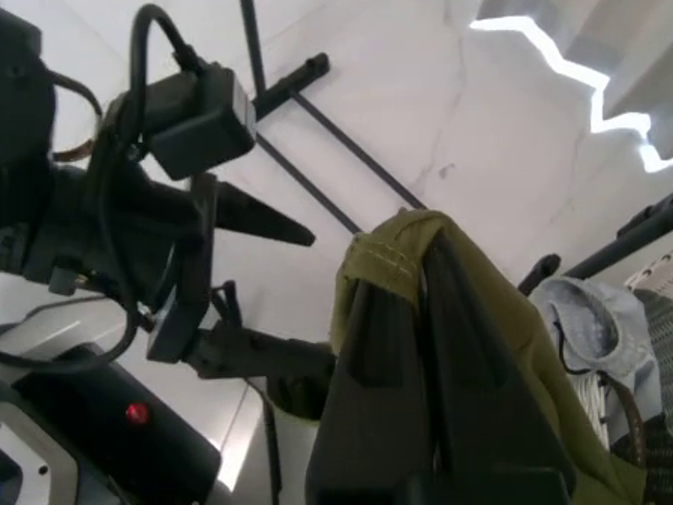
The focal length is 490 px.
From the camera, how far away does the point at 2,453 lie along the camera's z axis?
43.7 centimetres

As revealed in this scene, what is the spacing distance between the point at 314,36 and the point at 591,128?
74.0 centimetres

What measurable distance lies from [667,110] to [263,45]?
985mm

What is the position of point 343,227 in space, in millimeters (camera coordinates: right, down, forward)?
(18, -55, 1055)

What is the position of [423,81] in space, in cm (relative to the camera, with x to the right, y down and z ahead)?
(21.9, -42.8, 120.4)

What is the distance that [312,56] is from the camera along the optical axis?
1215 millimetres

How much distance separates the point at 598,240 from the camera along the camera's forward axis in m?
1.070

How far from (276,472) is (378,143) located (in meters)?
0.750

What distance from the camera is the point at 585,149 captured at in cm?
116.0

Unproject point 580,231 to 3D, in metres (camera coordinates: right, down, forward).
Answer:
(0.561, -0.048, 1.079)

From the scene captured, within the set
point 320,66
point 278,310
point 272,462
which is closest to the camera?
point 272,462

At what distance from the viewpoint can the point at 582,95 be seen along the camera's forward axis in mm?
1216

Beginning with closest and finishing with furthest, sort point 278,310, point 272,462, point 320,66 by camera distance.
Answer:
point 272,462 → point 278,310 → point 320,66

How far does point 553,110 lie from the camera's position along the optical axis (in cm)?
119.5

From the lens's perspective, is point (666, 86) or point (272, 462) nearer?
point (272, 462)

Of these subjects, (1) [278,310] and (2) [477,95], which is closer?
(1) [278,310]

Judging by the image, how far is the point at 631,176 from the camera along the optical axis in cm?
113.9

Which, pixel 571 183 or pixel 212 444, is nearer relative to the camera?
pixel 212 444

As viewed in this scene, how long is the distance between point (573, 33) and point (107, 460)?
1.306m

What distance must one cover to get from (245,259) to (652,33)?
3.330 feet

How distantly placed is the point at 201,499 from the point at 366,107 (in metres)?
0.891

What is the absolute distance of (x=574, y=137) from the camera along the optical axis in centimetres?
116.9

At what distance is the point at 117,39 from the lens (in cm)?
119.8
